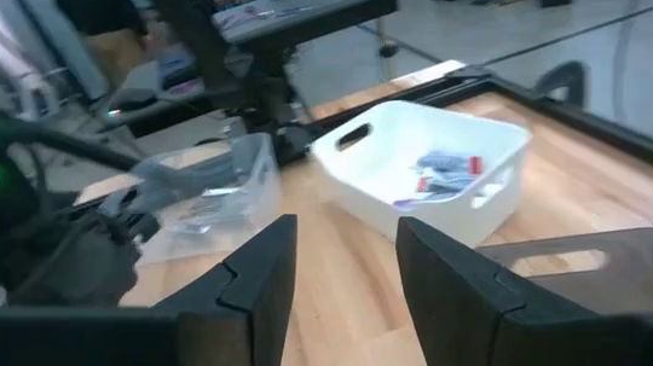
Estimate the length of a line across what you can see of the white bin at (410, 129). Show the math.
Actual span ≈ 21.4 cm
Edges: (312, 153), (518, 196)
Span in pixels = √((518 − 312)² + (196 − 153)²) = 210 px
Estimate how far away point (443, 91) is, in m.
0.636
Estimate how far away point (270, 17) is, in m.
0.929
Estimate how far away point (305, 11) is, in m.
0.890
